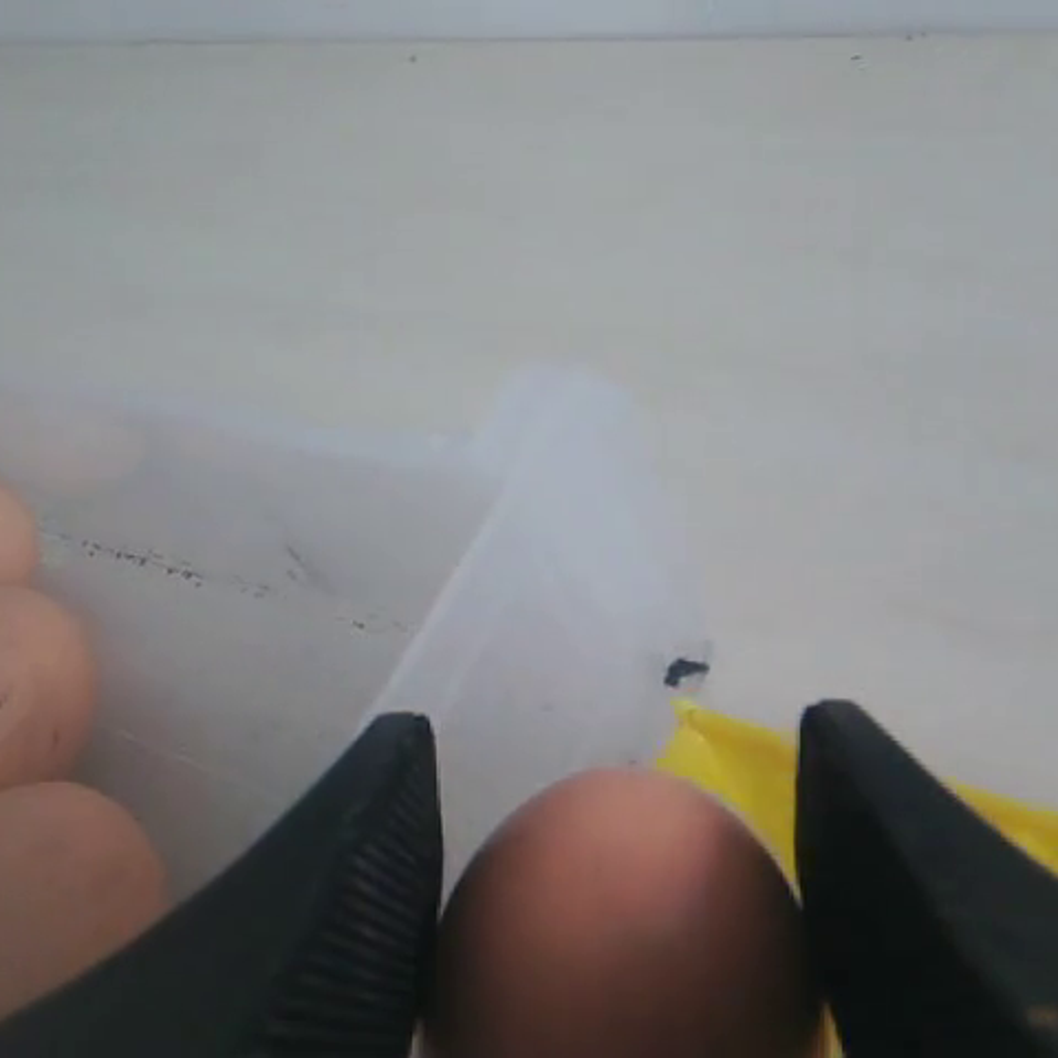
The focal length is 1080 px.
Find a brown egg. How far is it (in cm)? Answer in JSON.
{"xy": [620, 924], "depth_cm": 8.7}
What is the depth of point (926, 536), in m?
0.217
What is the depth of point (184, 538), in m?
0.266
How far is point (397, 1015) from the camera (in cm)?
6.5
